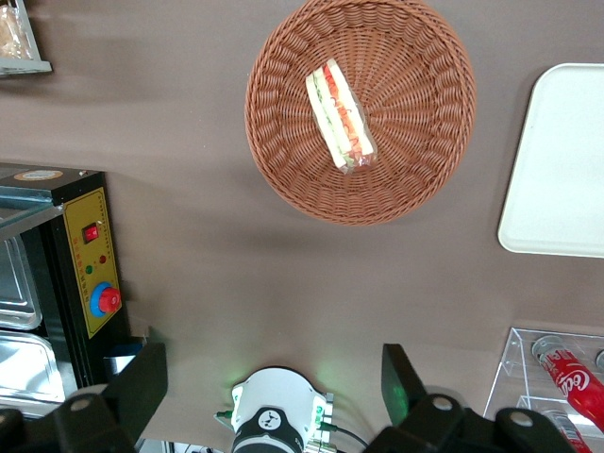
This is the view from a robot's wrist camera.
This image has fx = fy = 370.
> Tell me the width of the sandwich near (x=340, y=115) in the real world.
5.5 cm
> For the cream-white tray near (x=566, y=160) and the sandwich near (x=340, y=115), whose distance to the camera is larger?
The cream-white tray
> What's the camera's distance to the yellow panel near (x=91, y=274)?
58.3 cm
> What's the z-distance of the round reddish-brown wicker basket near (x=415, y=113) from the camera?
49.9 cm
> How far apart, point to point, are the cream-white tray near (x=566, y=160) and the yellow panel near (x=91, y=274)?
73.4 cm
